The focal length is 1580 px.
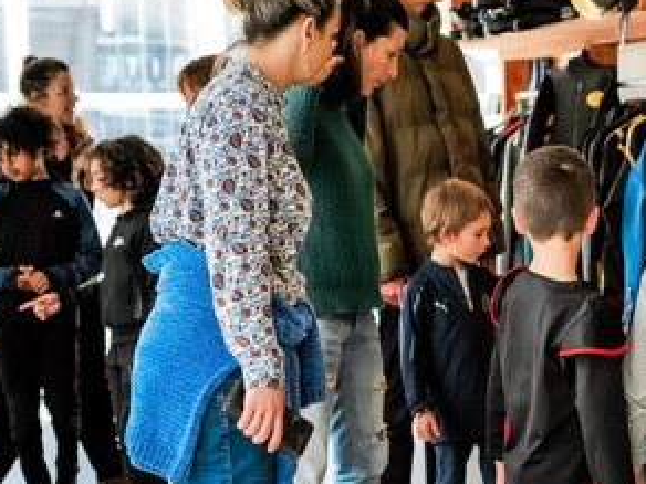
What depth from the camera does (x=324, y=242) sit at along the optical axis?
12.1ft

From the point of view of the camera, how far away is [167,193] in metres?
2.81

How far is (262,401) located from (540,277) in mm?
559

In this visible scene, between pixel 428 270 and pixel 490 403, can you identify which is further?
pixel 428 270

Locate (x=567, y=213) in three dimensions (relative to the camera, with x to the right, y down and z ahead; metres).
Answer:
(0.44, -0.05, 2.82)

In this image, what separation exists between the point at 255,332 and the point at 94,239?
9.28 ft

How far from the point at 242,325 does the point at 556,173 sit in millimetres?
634

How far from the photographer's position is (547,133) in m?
5.99

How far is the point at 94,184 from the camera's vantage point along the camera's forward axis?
5.12m

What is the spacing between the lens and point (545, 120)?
5.97 metres

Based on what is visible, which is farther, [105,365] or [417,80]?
[105,365]

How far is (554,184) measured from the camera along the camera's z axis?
9.23ft

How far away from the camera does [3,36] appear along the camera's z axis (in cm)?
1007

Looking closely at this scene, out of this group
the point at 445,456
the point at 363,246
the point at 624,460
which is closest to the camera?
the point at 624,460

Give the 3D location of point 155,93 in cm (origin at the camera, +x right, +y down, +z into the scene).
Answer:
(-106, -95, 1034)

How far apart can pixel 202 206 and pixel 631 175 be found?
2389 mm

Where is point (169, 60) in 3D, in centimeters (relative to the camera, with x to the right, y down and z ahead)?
(-99, -117, 1047)

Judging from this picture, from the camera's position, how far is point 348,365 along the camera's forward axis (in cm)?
377

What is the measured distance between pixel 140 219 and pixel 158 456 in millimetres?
2267

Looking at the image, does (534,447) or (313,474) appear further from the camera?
(313,474)

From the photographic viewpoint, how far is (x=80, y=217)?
5354mm

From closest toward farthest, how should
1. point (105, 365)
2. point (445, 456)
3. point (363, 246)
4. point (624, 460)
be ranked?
point (624, 460), point (363, 246), point (445, 456), point (105, 365)

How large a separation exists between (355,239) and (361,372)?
0.34 m
